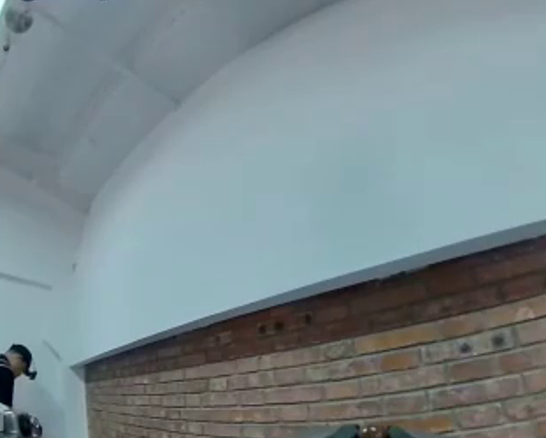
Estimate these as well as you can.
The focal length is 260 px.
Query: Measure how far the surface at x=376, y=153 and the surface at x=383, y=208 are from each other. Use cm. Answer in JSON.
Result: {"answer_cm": 18.1}
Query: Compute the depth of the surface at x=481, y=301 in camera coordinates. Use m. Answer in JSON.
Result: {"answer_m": 0.471}
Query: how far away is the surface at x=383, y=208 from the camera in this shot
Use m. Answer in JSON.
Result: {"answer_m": 0.618}
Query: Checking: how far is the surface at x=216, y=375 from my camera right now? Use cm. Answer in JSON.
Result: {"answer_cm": 94.4}
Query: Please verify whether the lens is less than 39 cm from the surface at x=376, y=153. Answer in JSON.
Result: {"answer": false}
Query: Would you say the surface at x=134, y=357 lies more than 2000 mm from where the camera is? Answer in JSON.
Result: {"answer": false}
